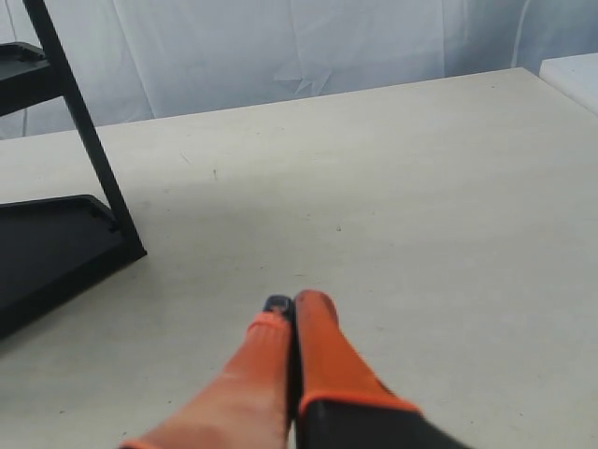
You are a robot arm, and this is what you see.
Distance from the point at (404, 371) to the point at (515, 382) (millimeters)?
64 mm

If I'm looking through this camera, how far away is the point at (445, 431) (millimeters)?
260 mm

Where along the depth axis is the point at (404, 371), counting from the camera (millimeters)?
293 mm

Check if the point at (515, 382) is closer to camera than the point at (48, 328). (yes/no)
yes

how much farther is the point at (117, 95) compared to the point at (406, 160)
(in millimeters)
229 mm

Range to the point at (299, 179) (millimeters)?
488 mm

